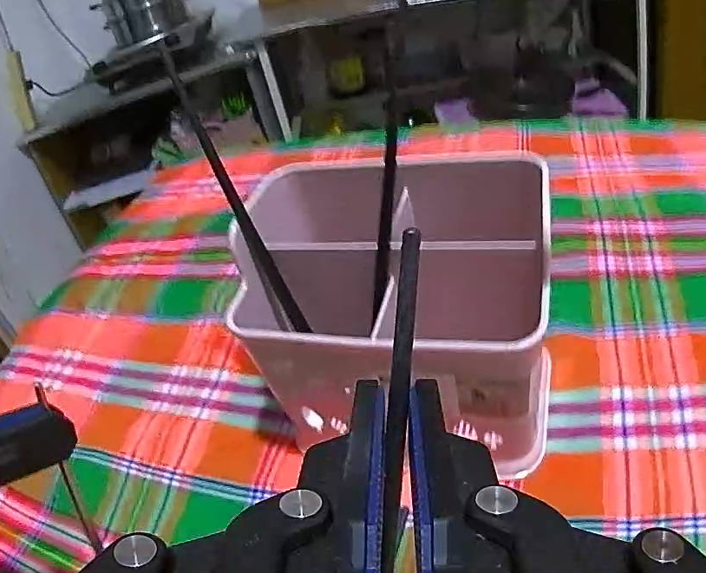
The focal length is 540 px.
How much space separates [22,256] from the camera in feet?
4.259

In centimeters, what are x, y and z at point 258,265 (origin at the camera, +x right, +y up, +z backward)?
(-4.9, 1.0, -27.0)

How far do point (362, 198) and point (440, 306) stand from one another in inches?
2.91

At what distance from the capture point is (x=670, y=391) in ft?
0.886

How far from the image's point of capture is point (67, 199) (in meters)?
1.454

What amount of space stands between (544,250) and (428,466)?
0.143 meters

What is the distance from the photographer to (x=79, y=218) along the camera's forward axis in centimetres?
150.8

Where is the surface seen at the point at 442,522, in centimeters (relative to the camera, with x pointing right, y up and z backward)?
(1.4, -3.7, -7.7)

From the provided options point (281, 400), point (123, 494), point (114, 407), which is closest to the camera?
point (281, 400)

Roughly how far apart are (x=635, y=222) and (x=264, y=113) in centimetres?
110.8

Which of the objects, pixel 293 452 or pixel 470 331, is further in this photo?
pixel 293 452

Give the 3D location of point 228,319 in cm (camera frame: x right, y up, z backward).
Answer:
(-6.0, -1.6, -25.3)

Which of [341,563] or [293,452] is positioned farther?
[293,452]

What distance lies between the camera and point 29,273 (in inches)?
52.30

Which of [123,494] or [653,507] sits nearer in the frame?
[653,507]

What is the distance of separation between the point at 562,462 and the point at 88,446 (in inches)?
12.53

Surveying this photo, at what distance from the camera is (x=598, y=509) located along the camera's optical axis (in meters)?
0.236

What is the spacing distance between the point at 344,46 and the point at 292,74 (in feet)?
0.592

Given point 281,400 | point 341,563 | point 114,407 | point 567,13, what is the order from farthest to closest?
1. point 567,13
2. point 114,407
3. point 281,400
4. point 341,563

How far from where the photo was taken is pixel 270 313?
280 millimetres

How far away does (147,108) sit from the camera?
1425 mm

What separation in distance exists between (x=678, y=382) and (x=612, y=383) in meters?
0.042

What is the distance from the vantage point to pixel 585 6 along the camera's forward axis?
141.6 centimetres
